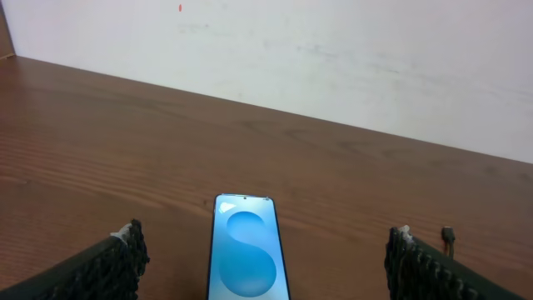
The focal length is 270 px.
sideways move needed to align with the phone seen at (246, 262), in centimetres?
2.1 centimetres left.
How far is the phone seen at (246, 262) from where the picture was taken, in centimetres?
26.8 centimetres.
Measure how far the phone seen at (246, 262) sits above or below the gripper's centerline in the wrist view. [centimetres]
14.5 centimetres down.
